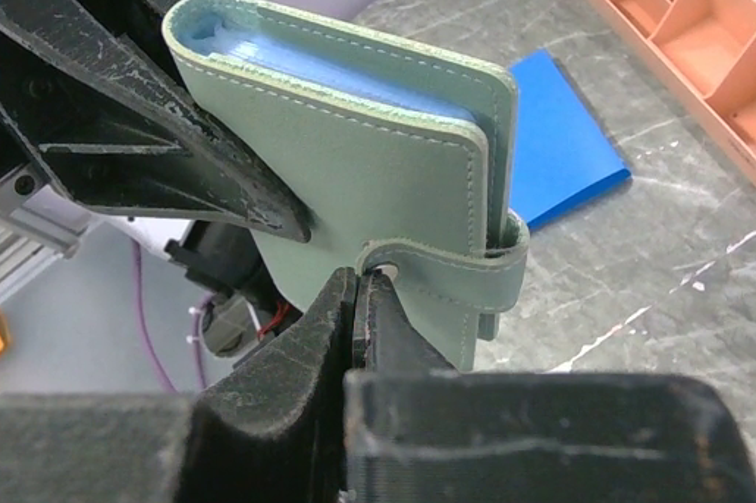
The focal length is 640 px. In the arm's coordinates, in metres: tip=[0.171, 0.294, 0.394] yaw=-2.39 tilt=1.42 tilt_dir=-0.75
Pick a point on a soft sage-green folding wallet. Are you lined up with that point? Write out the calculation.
Soft sage-green folding wallet: at (397, 172)
Going straight down, the gripper lands at: (609, 484)
Error right in the image ≈ 0.019 m, after correcting for the viewing angle (in raw pixels, the point is left of the landing spot)
Error up in the image ≈ 0.012 m
Image right, in the arm's axes = (cos(yaw), sin(yaw)) = (cos(-2.39), sin(-2.39)) = (-0.731, -0.683)
Image up, in the arm's axes = (-sin(yaw), cos(yaw)) = (0.683, -0.731)
Move = error right * image right + error up * image up = 0.019 * (-0.731, -0.683) + 0.012 * (0.683, -0.731) = (-0.006, -0.022) m
Goal = tip + move = (0.171, 0.294) + (-0.006, -0.022) = (0.165, 0.272) m
Distance to move = sqrt((-0.006)^2 + (-0.022)^2) = 0.023 m
Lined up (within 0.02 m)? 0.023 >= 0.02, so no
